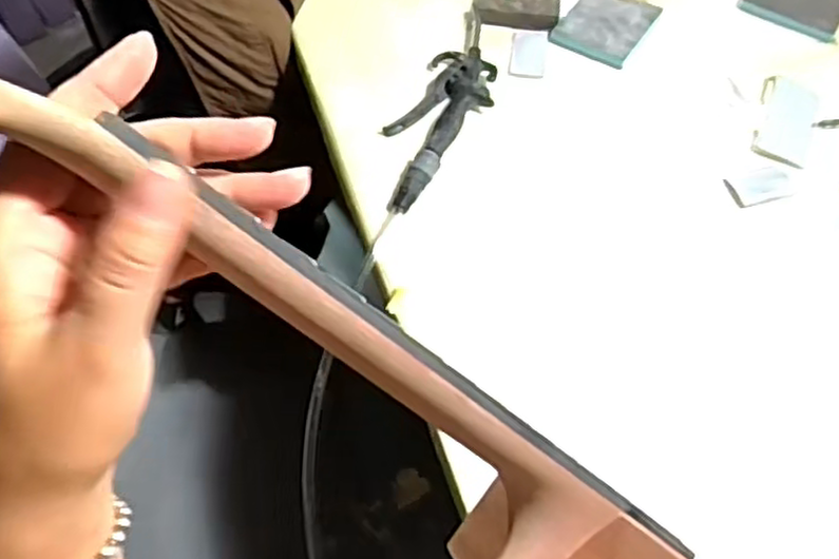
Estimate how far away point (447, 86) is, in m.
0.823
